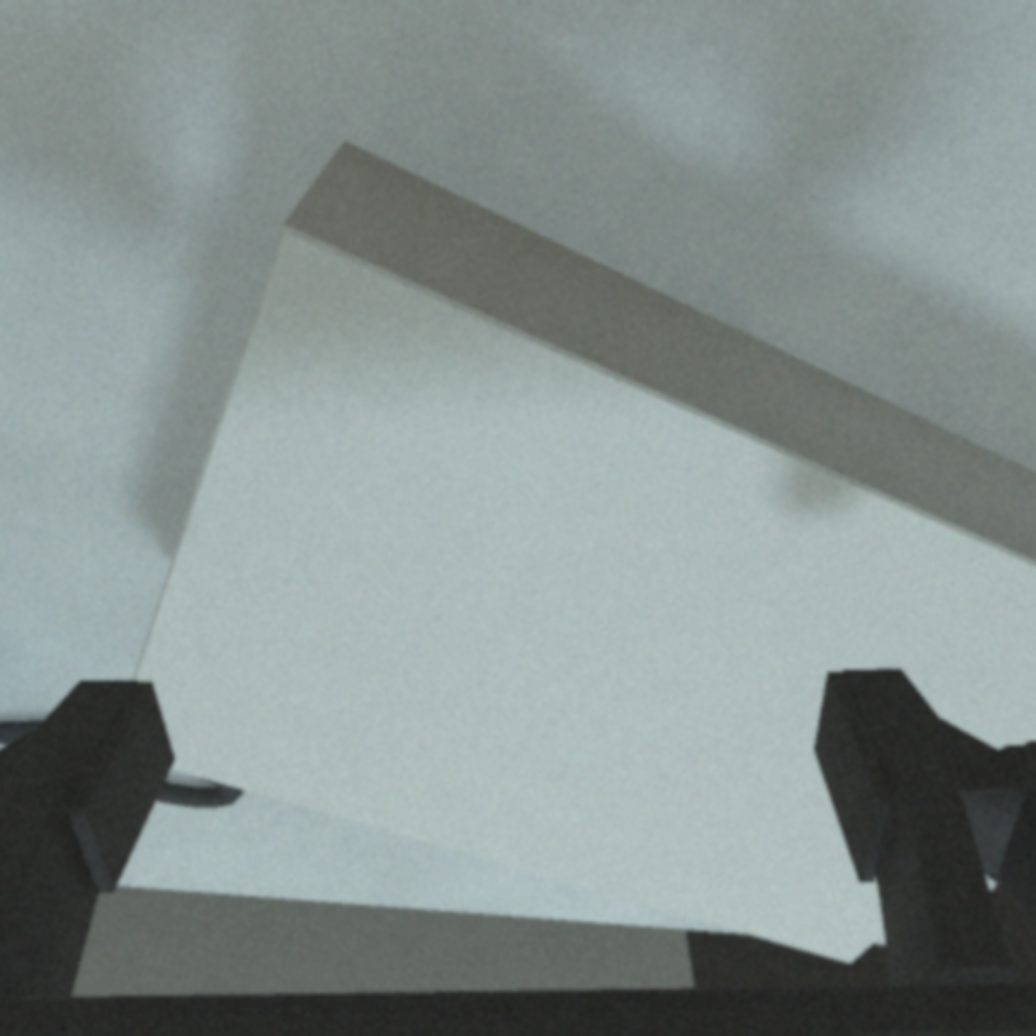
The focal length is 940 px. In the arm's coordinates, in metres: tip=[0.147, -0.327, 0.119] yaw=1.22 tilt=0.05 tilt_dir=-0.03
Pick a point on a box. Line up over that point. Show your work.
Box: pixel (601, 570)
Going straight down, the gripper lands at: (497, 572)
Offset right in the image ≈ 0.019 m
Offset up in the image ≈ 0.000 m
Image right, in the arm's axes = (cos(yaw), sin(yaw)) = (cos(1.22), sin(1.22)) = (0.344, 0.939)
Image up, in the arm's axes = (-sin(yaw), cos(yaw)) = (-0.939, 0.344)
Move = offset right * image right + offset up * image up = 0.019 * (0.344, 0.939) + 0.000 * (-0.939, 0.344) = (0.007, 0.018) m
New position = tip + move = (0.147, -0.327) + (0.007, 0.018) = (0.154, -0.309) m
Length of the move = sqrt(0.007^2 + 0.018^2) = 0.019 m
Already lined up (within 0.02 m)? 0.019 < 0.02, so yes
